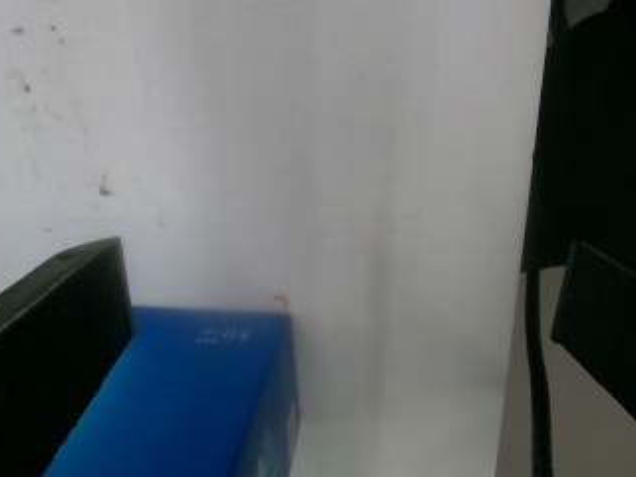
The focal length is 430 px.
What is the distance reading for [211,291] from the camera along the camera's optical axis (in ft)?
0.951

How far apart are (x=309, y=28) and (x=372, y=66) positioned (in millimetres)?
38

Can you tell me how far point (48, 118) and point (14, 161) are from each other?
0.043 meters

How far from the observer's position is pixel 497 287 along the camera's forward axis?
0.261 metres

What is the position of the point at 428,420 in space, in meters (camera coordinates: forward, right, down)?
(0.306, 0.077, 0.128)

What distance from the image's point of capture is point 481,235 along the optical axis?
251 mm

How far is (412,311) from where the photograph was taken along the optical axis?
0.275m

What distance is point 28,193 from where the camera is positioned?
28.2 cm

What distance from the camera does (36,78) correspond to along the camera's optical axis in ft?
0.827

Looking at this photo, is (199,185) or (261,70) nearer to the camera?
(261,70)

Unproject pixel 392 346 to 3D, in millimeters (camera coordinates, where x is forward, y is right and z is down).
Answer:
(287, 49, 71)

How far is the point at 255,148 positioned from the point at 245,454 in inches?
6.31

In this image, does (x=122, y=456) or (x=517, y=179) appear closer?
(x=122, y=456)

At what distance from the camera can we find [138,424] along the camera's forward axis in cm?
20.1

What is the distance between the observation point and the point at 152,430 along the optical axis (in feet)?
0.649

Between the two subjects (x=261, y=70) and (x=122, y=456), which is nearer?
(x=122, y=456)

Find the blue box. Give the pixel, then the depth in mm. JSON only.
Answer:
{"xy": [175, 396], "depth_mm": 218}

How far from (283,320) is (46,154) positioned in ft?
0.615
